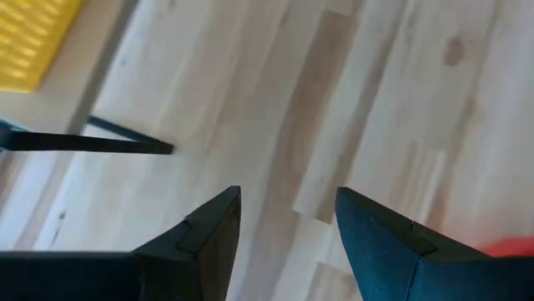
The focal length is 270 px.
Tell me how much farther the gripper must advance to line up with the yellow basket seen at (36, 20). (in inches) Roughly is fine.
3 inches.
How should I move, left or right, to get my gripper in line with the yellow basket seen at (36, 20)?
Left.
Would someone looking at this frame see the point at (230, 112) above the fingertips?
Yes.
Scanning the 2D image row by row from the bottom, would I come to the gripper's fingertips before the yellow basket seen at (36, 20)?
Yes.
